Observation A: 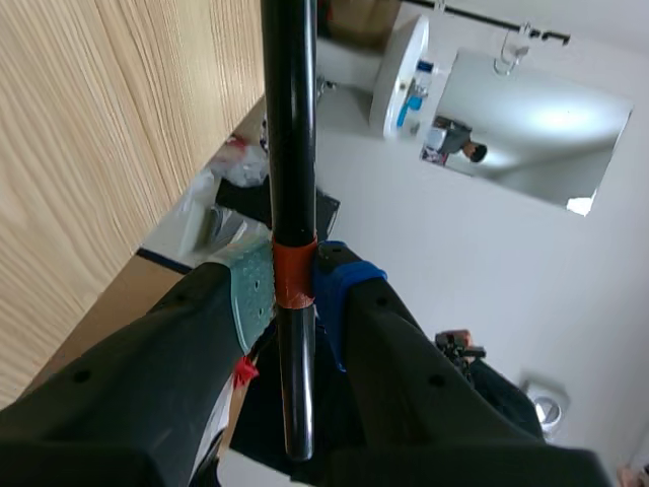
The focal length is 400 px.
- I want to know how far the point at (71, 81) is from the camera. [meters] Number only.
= 0.17
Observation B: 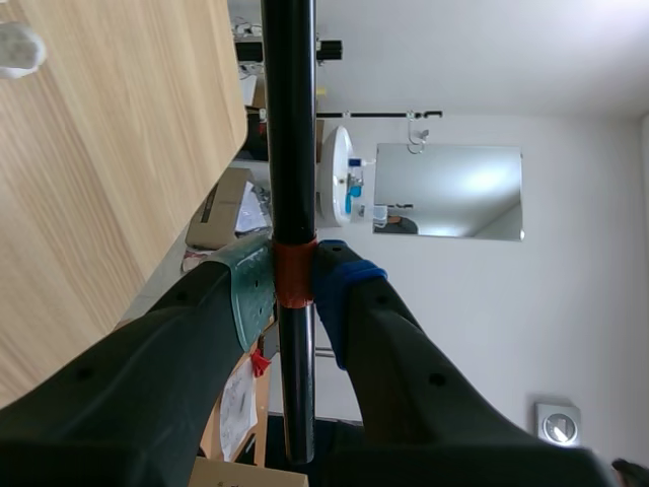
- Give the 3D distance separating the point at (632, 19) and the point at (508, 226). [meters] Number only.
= 1.13
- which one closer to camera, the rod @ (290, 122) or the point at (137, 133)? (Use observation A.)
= rod @ (290, 122)
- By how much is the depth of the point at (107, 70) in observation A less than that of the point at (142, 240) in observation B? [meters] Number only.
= 0.25
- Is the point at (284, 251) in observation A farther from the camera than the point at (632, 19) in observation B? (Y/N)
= N
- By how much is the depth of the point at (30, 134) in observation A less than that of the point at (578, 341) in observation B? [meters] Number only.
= 2.04
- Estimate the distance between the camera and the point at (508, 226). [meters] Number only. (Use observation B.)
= 2.38
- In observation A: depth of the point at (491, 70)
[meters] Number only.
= 2.03
